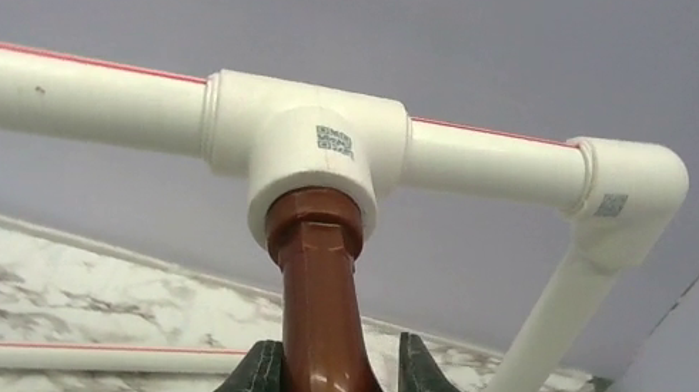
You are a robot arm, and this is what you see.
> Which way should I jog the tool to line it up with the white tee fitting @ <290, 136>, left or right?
left
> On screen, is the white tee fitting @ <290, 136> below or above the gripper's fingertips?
above
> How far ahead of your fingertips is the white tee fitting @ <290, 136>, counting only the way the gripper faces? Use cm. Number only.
5.1
